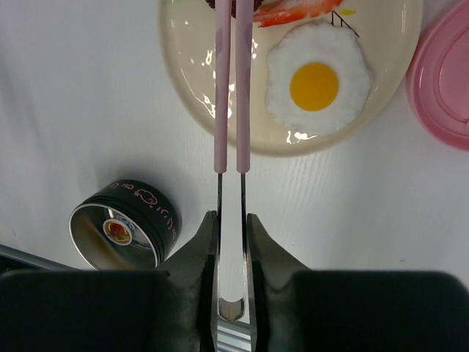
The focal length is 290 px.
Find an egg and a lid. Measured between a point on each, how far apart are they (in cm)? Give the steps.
Egg: pixel (319, 76), depth ≈ 23.6 cm
Lid: pixel (438, 71), depth ≈ 22.0 cm
Gap across the image ≈ 8.8 cm
Depth gap = 23.6 - 22.0 = 1.6 cm
Total distance = √(gap across the image² + depth gap²) = √(8.8² + 1.6²) = 8.9 cm
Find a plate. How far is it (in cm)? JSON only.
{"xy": [386, 26], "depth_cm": 21.4}
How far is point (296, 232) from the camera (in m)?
0.330
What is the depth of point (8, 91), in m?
0.350
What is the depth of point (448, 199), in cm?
26.7
